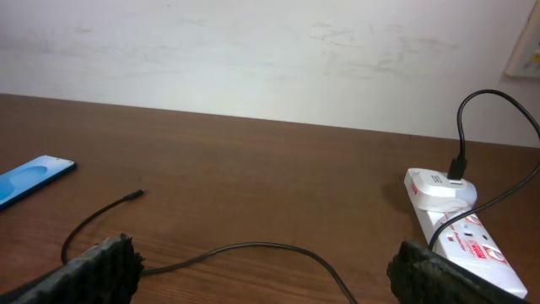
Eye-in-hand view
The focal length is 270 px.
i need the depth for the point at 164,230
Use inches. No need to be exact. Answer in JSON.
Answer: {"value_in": 13}
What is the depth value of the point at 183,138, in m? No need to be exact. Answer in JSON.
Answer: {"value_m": 0.54}
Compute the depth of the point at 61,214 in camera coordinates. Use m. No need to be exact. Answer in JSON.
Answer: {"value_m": 0.35}
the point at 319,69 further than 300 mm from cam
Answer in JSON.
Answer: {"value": true}
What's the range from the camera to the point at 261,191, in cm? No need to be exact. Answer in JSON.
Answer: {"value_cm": 40}
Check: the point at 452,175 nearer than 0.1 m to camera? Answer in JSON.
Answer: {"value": false}
